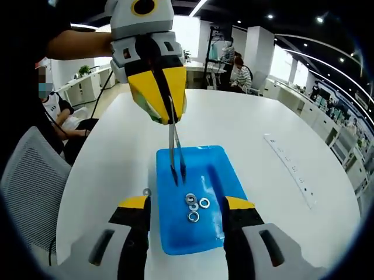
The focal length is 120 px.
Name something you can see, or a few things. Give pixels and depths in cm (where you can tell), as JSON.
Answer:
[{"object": "stray washer", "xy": [145, 192], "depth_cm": 20.0}, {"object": "washers", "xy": [192, 206], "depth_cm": 18.6}, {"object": "container", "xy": [170, 239], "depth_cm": 14.0}, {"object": "tweezers", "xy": [172, 148]}]

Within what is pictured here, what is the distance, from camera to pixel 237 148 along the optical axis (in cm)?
30.9

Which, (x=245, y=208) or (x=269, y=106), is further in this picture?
(x=269, y=106)

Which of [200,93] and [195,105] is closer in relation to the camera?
[195,105]

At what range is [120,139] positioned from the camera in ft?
0.987

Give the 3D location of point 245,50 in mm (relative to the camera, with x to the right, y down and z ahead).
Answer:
(1991, -3177, 3002)

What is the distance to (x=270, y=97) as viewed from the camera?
2509mm

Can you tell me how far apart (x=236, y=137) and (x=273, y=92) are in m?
3.074

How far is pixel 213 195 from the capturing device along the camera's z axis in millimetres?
203

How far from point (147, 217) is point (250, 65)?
174.92 inches

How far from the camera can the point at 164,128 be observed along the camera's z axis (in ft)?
1.161

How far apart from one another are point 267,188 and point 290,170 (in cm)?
12.3

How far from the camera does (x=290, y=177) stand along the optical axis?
23.5 centimetres

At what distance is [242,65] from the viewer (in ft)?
5.660

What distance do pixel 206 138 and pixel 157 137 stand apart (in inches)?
5.16

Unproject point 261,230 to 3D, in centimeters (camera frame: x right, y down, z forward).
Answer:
(4.4, 5.2, 4.9)

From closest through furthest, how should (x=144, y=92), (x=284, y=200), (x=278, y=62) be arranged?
(x=144, y=92) → (x=284, y=200) → (x=278, y=62)

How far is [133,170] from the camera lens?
9.15 inches
